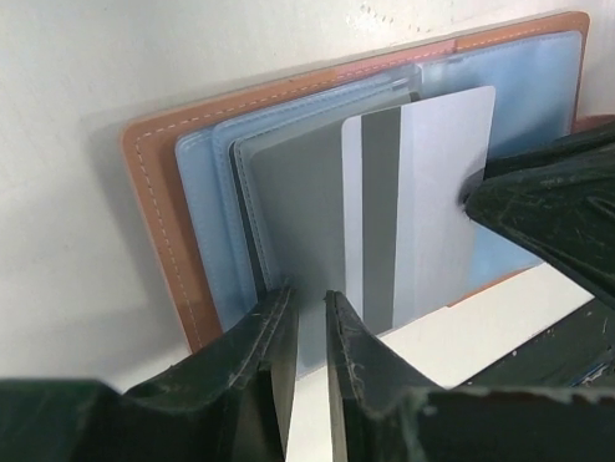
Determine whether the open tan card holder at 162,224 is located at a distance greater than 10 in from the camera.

no

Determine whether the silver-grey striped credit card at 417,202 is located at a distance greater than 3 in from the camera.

yes

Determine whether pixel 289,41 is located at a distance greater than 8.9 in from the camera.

no

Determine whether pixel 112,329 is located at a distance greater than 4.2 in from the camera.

yes

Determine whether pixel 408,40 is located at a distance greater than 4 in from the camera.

yes

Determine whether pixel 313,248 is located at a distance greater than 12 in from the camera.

no

